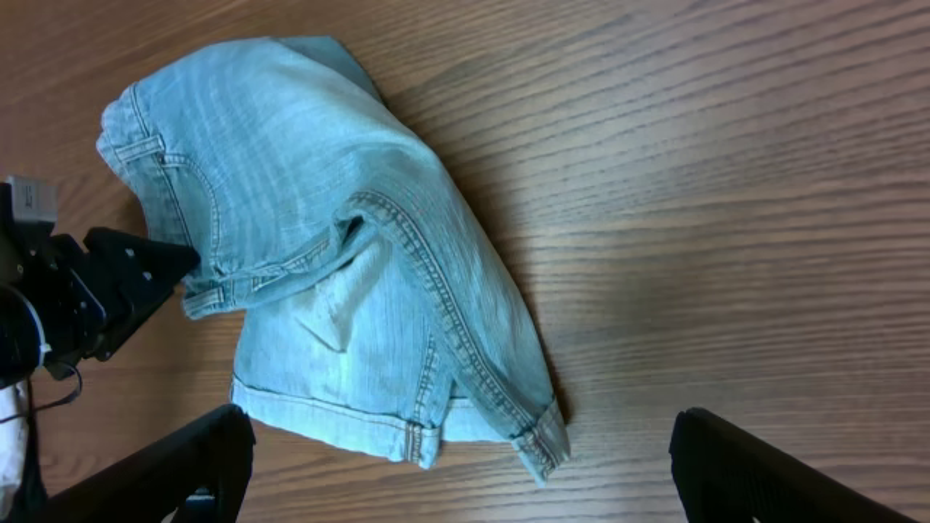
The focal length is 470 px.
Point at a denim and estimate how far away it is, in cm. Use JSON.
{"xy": [282, 179], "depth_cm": 33.5}
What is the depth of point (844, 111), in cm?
25.8
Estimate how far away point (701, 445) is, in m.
0.08
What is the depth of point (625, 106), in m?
0.29
